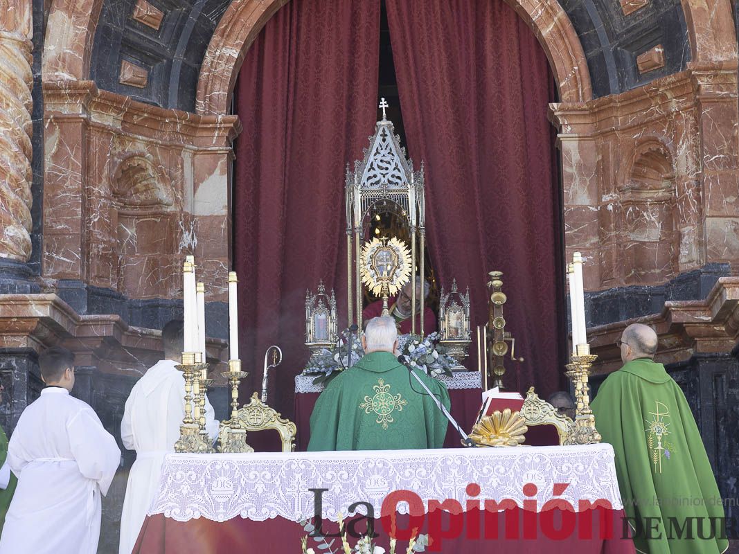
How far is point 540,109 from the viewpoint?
443 inches

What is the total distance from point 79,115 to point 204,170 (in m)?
1.25

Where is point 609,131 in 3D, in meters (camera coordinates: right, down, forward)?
(1.99, -1.21, 10.76)

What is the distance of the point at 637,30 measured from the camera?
10.7 meters

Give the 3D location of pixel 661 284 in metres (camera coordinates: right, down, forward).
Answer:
(2.33, 0.06, 10.37)

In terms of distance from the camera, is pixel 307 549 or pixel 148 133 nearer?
pixel 307 549

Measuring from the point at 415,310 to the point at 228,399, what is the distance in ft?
5.62

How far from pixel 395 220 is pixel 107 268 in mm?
2321

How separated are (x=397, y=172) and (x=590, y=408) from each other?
3.64 meters

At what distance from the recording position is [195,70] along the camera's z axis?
1114 cm

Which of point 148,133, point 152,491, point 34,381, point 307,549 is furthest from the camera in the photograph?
point 148,133

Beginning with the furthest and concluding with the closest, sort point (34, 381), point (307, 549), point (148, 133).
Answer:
point (148, 133) > point (34, 381) > point (307, 549)

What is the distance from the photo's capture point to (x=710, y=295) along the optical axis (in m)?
9.13

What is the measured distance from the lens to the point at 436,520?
605cm

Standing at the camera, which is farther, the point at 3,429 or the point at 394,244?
the point at 394,244

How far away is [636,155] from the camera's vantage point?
1066 centimetres

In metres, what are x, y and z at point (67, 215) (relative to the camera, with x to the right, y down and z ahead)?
(-2.32, -0.47, 9.99)

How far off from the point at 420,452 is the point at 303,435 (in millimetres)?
3291

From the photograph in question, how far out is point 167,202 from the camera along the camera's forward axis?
1088cm

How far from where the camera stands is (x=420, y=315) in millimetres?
9958

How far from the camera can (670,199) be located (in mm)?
10564

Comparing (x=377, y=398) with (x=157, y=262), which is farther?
(x=157, y=262)

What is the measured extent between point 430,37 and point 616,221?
2351mm
